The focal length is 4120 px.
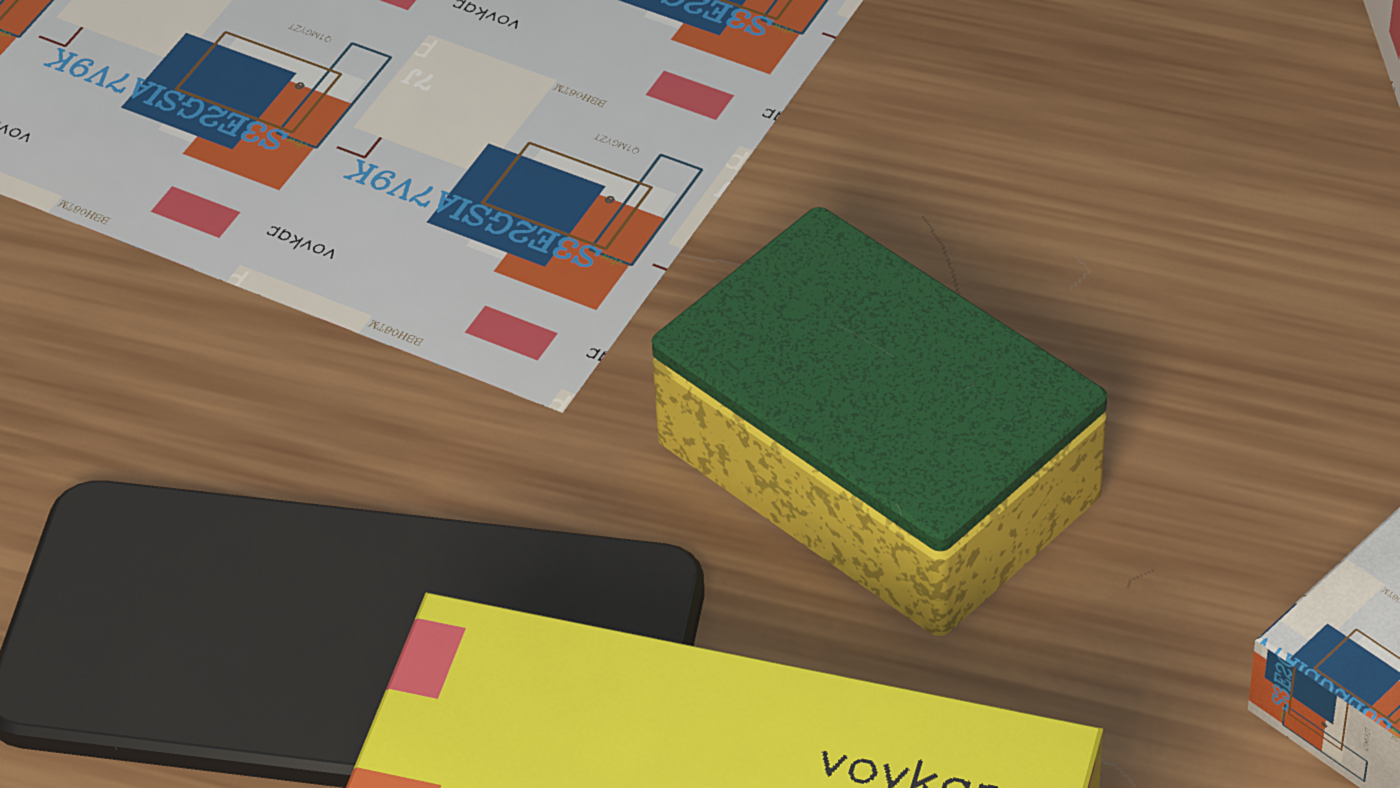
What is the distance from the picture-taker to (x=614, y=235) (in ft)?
3.222

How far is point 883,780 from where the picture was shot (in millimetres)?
784

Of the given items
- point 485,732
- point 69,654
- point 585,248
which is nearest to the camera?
point 485,732

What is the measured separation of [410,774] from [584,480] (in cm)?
15.6

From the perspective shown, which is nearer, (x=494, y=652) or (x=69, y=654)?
(x=494, y=652)

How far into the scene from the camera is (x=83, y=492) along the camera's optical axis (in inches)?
36.39

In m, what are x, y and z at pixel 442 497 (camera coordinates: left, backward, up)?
(0.058, -0.931, -0.023)

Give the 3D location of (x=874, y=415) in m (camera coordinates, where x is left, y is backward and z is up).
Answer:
(-0.038, -0.894, -0.005)

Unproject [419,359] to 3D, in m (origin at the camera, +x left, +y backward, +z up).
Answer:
(0.065, -0.958, 0.008)

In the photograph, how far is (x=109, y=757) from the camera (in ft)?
2.897

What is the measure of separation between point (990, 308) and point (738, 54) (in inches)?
4.13

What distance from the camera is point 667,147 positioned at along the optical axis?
1.001 metres

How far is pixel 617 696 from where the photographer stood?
800 mm

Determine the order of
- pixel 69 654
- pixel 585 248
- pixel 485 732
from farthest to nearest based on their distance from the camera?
pixel 585 248, pixel 69 654, pixel 485 732

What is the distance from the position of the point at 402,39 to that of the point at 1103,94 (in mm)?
175

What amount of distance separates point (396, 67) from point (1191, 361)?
215 mm

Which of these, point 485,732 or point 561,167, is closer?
point 485,732

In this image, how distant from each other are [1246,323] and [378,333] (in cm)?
20.3

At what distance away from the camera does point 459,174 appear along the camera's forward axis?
3.272 feet

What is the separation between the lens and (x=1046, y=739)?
789 mm

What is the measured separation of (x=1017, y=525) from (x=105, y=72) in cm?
27.5

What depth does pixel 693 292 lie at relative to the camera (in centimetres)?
96.9
